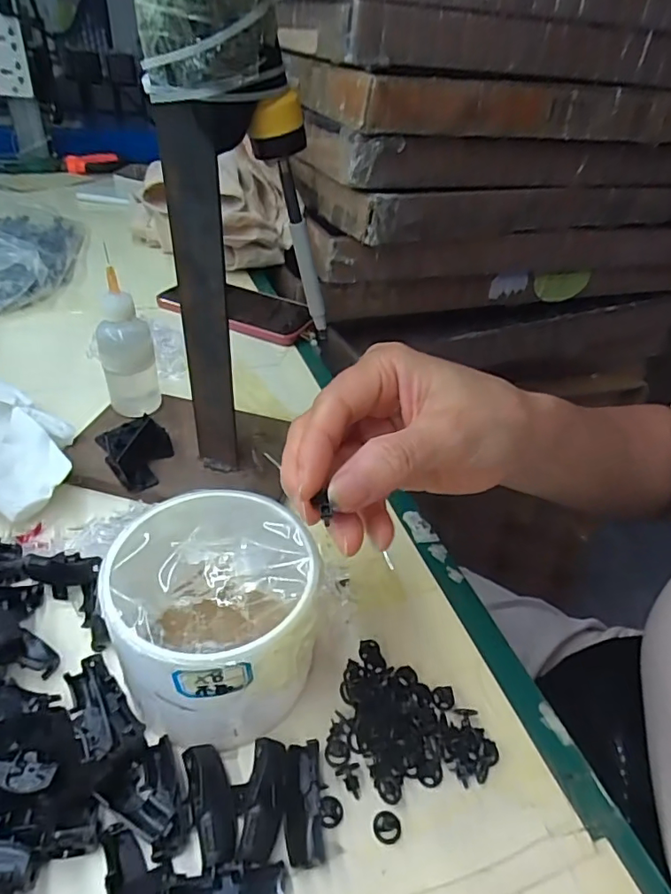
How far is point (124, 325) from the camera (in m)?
0.346
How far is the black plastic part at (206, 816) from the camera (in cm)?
20.4
